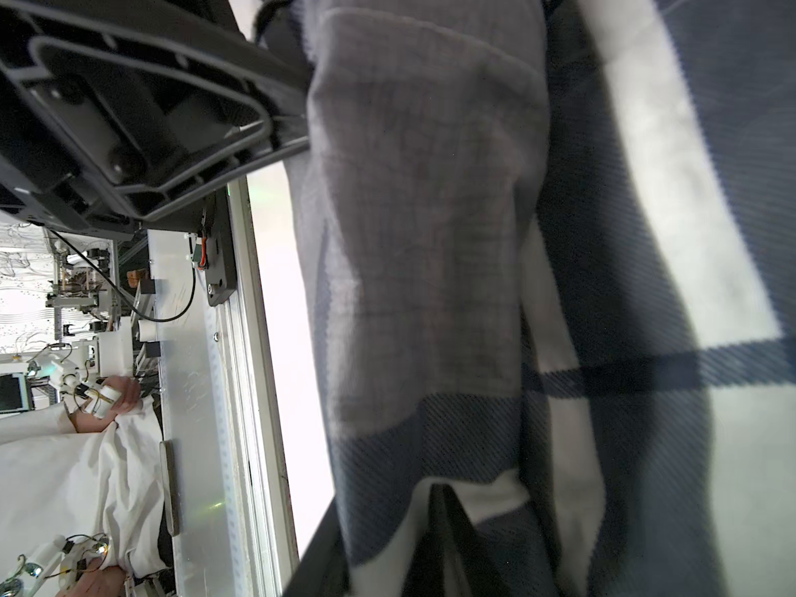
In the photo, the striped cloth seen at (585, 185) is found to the right of the gripper.
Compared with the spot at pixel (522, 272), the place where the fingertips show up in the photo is lower.
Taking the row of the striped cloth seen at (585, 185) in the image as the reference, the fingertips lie below it.
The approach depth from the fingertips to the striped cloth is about 3.2 cm.
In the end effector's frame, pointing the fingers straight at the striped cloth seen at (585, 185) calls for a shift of 5.1 cm to the right and 7.4 cm up.
